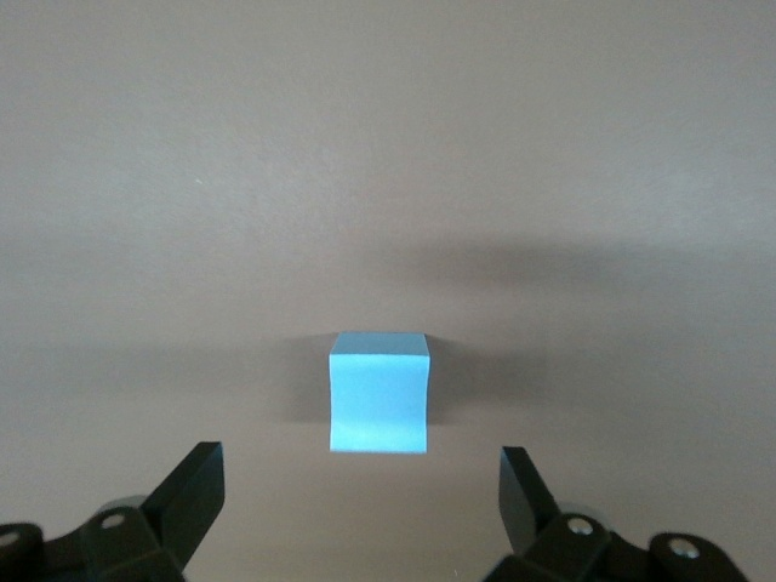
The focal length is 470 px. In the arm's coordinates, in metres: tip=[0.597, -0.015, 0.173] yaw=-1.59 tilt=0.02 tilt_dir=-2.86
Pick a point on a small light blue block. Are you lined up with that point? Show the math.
Small light blue block: pixel (380, 391)
Going straight down, the gripper lands at: (373, 383)
Error right in the image ≈ 0.003 m
Error up in the image ≈ -0.005 m
Image right, in the arm's axes = (cos(yaw), sin(yaw)) = (cos(-1.59), sin(-1.59)) = (-0.019, -1.000)
Image up, in the arm's axes = (-sin(yaw), cos(yaw)) = (1.000, -0.019)
Move = error right · image right + error up · image up = 0.003 · (-0.019, -1.000) + (-0.005) · (1.000, -0.019) = (-0.005, -0.003) m
Goal = tip + move = (0.597, -0.015) + (-0.005, -0.003) = (0.592, -0.018) m
Length of the move = √((-0.005)² + (-0.003)²) = 0.006 m
Lined up (within 0.02 m)? 0.006 < 0.02, so yes
